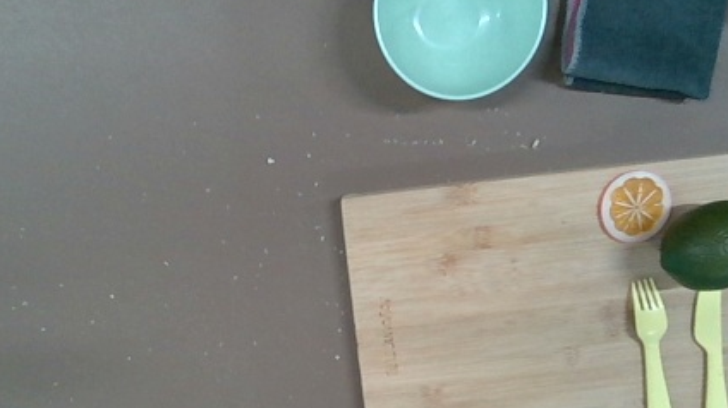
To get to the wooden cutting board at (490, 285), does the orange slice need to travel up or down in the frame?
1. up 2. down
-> 2. down
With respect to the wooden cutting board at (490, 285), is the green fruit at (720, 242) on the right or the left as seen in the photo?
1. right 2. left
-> 1. right
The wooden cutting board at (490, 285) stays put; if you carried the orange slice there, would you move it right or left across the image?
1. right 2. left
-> 2. left
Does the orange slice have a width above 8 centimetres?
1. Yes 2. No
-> 2. No
